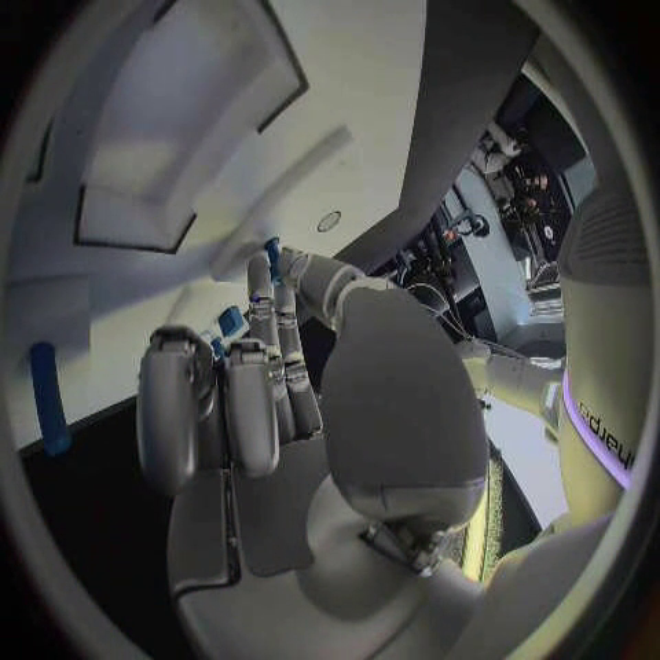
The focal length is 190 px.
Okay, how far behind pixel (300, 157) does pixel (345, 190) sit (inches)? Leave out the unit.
1.8

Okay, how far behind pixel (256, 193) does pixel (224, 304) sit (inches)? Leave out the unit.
3.0

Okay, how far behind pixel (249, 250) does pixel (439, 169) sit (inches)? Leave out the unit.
2.0

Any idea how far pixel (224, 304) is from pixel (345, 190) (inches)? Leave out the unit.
5.2

